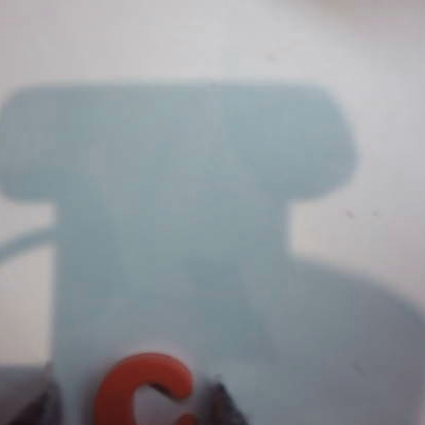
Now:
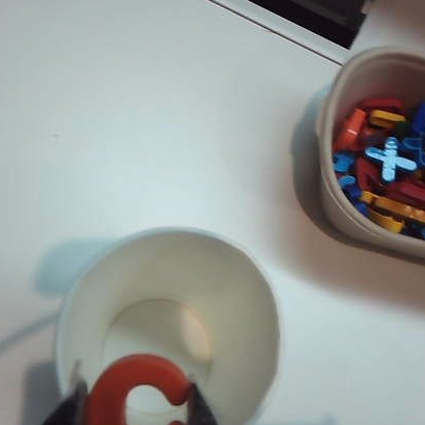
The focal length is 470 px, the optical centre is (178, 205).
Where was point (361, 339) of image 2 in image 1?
out of view
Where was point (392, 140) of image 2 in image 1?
out of view
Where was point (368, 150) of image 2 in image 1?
out of view
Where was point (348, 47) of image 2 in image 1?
out of view
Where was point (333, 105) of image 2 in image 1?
out of view
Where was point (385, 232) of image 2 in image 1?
out of view
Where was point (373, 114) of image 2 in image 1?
out of view
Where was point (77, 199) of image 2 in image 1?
out of view
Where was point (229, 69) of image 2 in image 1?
out of view
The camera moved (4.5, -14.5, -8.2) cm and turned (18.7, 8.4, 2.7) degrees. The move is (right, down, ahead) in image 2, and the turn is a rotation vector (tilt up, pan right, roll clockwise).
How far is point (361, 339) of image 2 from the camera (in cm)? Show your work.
In image 1: out of view, so can't triangulate
Depth ≈ 24.3 cm
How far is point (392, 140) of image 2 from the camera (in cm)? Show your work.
In image 1: out of view, so can't triangulate
Depth ≈ 26.1 cm
